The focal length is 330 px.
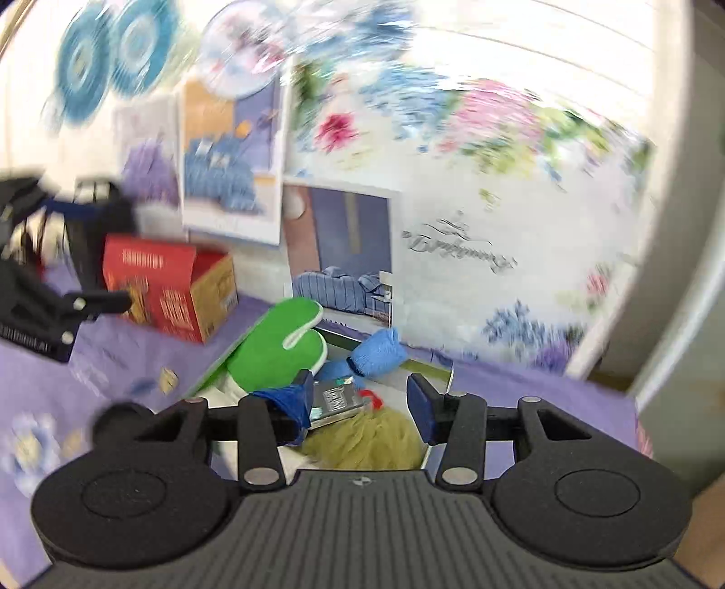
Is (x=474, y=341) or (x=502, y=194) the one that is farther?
(x=474, y=341)

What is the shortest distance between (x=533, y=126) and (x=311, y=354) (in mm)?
369

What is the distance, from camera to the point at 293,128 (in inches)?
16.02

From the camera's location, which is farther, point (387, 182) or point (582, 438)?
point (387, 182)

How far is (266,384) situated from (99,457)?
32.5cm

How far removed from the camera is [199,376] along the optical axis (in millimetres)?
447

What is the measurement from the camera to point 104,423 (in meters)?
0.241

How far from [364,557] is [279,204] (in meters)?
0.455

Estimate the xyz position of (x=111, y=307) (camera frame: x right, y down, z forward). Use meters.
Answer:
(-0.159, 0.008, 0.171)

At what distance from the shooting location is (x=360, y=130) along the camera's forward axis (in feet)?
1.249

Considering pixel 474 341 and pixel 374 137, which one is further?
pixel 474 341

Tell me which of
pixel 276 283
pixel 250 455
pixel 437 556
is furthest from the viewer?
pixel 276 283

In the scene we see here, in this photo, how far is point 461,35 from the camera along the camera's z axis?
294 mm

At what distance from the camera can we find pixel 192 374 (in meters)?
0.449

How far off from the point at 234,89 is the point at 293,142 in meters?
0.127

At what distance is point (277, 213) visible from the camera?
0.454 meters

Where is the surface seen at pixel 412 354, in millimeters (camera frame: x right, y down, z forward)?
(75, 91, 511)

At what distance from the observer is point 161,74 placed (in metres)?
0.397

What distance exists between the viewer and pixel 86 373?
40.8 centimetres

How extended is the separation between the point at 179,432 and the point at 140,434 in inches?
0.48

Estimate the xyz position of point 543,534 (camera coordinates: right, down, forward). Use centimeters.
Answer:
(2.8, 3.7, 3.7)

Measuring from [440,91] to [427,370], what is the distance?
0.339m

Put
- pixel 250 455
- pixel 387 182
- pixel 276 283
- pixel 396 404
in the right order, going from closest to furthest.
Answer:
1. pixel 250 455
2. pixel 387 182
3. pixel 396 404
4. pixel 276 283
